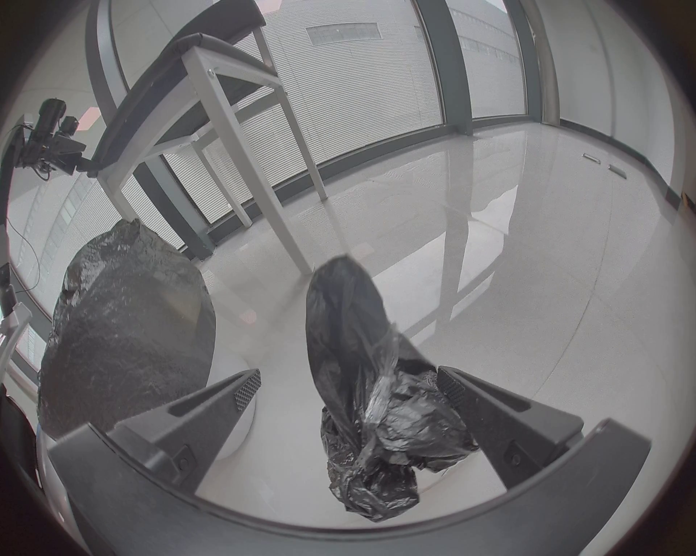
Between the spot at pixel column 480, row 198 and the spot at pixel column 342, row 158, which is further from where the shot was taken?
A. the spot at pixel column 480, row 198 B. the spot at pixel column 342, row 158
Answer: B
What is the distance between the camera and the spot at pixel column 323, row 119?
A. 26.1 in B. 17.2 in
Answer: A
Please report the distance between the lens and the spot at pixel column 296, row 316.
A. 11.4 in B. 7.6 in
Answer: A
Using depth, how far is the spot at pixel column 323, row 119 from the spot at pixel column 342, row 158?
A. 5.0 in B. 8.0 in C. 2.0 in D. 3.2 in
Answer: B
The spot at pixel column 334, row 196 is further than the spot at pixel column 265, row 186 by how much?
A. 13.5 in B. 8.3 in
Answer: A
